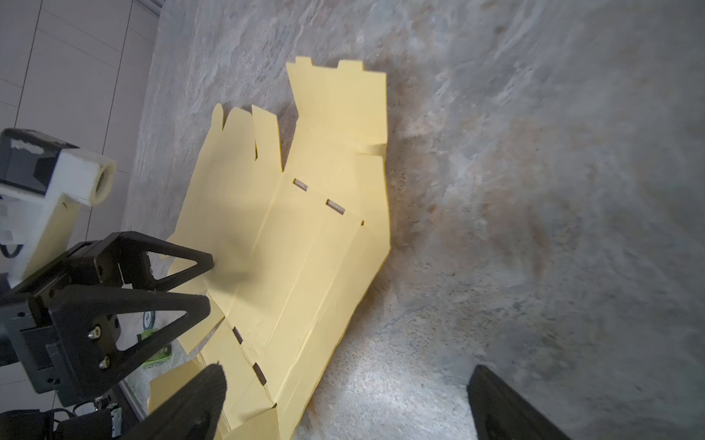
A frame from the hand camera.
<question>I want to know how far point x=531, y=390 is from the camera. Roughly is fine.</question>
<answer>11cm</answer>
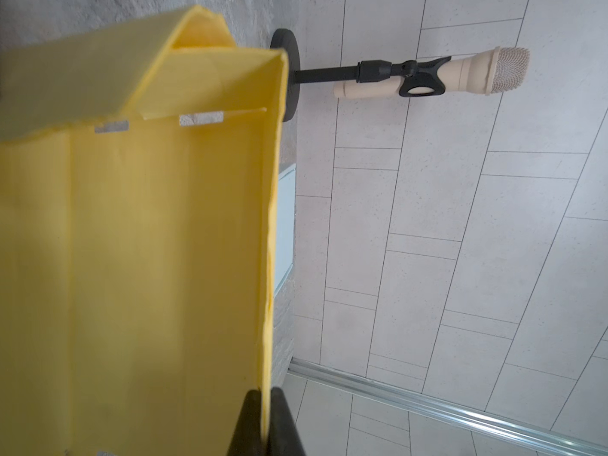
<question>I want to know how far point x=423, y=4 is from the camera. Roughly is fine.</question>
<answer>51cm</answer>
